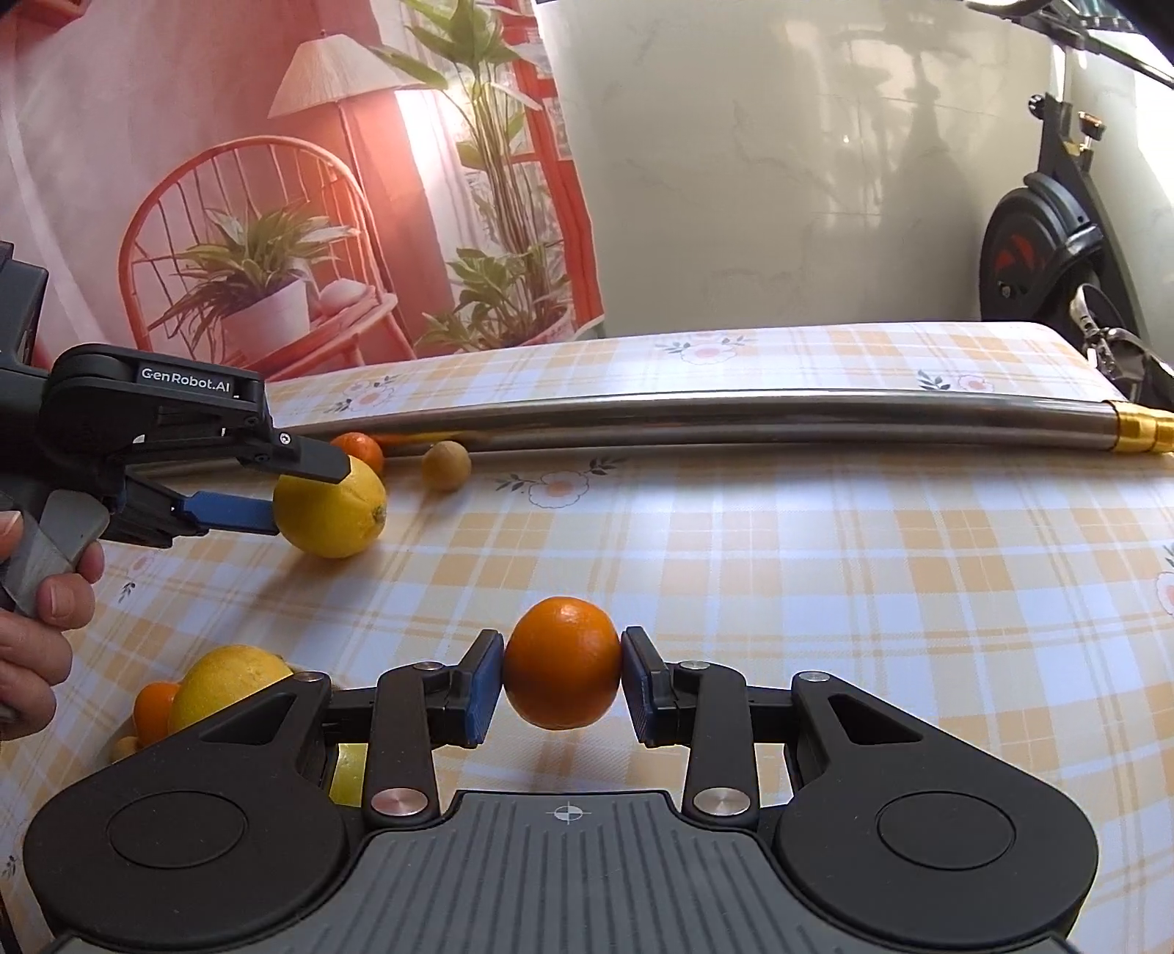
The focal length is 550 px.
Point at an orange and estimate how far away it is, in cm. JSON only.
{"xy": [562, 663], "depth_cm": 12.6}
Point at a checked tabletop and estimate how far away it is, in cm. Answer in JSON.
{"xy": [808, 558], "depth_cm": 20.8}
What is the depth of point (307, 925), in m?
0.037
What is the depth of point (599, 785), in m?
0.159
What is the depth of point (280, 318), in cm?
69.6
